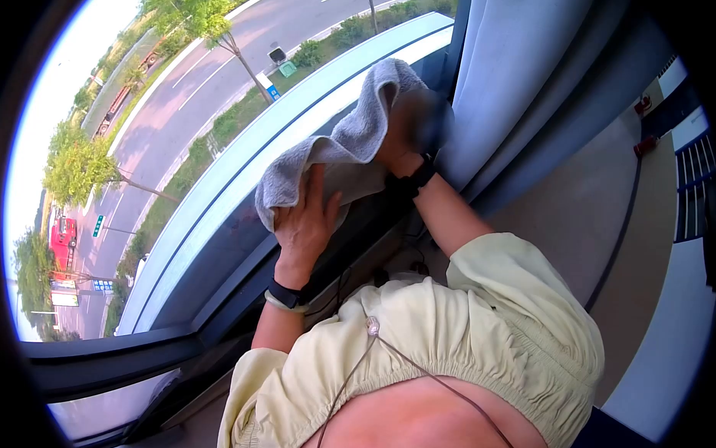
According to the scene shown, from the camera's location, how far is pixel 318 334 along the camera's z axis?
23.0 centimetres

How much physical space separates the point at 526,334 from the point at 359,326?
17.8 centimetres

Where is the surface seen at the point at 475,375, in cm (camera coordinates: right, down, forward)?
(8.8, 11.3, 13.4)

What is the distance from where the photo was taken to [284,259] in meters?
0.334

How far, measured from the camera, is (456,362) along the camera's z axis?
0.152 metres

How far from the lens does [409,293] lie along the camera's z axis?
23.3 centimetres

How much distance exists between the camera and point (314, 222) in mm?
319

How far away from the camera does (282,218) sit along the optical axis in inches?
12.38

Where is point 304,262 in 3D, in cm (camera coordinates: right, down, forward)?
(-7.8, 5.6, 33.4)

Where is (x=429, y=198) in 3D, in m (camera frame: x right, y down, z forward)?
(0.110, -0.039, 0.352)

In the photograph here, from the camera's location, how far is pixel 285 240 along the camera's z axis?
329 mm

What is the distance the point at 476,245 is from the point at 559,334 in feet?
0.581

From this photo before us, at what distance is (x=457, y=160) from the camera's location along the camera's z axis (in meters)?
0.329

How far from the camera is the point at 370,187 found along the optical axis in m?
0.410

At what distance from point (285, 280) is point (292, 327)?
0.261 ft
